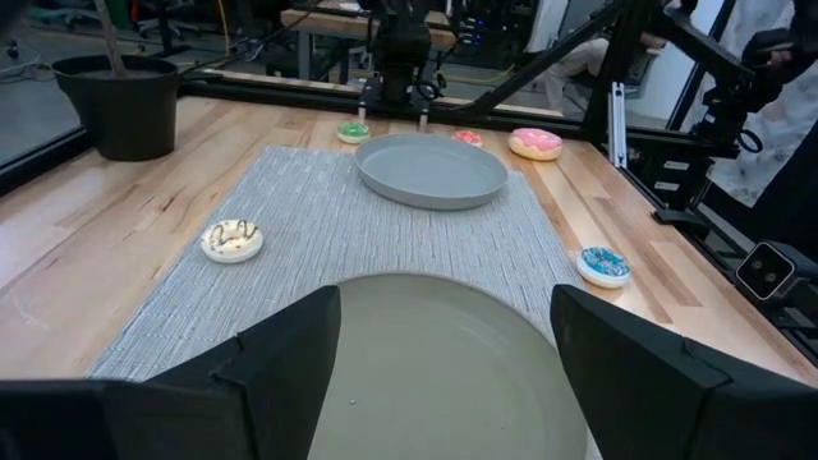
Input: Going 480 millimetres along the direction the fingers point: short of the white-iced sprinkled donut at <231, 237> still? True or false?
Output: false
Input: Identify whether the white-iced sprinkled donut at <231, 237> is left or right of the gripper in the image.
Output: left
